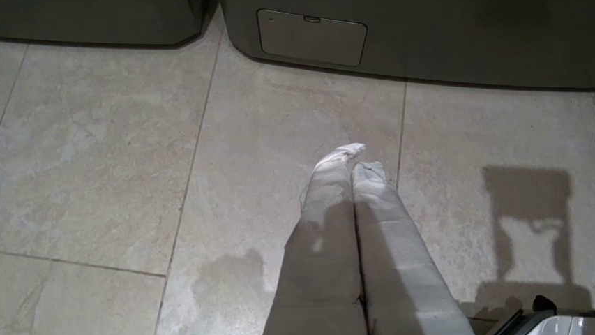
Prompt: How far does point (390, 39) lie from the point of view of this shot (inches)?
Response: 28.1

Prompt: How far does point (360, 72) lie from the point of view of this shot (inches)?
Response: 33.1

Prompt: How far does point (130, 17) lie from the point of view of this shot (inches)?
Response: 30.6

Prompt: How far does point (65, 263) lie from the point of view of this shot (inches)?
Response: 31.9

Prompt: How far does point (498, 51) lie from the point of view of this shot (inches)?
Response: 27.6

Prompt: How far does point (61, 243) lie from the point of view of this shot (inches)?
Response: 32.3

